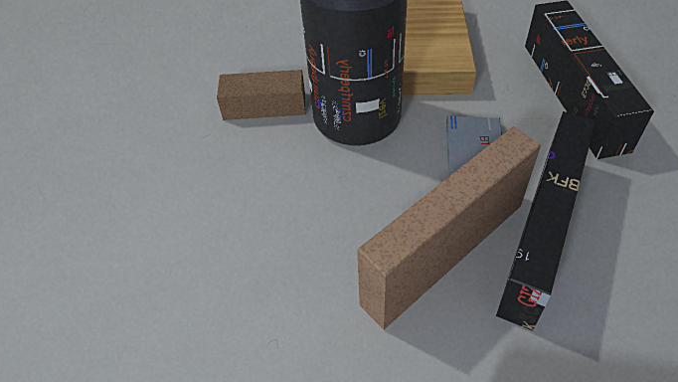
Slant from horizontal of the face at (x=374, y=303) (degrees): 90
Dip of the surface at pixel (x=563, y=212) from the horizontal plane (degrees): 0
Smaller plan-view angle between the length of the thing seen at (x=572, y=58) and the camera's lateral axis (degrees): 80
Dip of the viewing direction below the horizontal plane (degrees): 53
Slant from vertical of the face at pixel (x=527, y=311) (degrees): 0
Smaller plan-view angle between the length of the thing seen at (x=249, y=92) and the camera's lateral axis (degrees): 3
